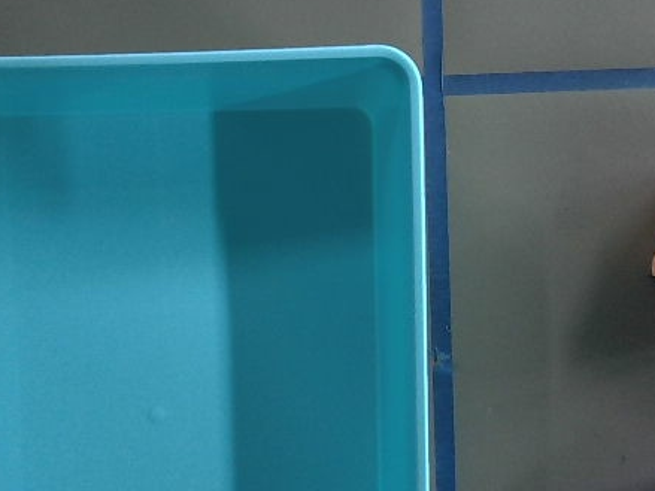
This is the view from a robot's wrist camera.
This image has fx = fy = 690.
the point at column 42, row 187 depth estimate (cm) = 33.9
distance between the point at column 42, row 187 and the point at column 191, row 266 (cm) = 8.3
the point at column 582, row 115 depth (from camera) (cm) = 33.7
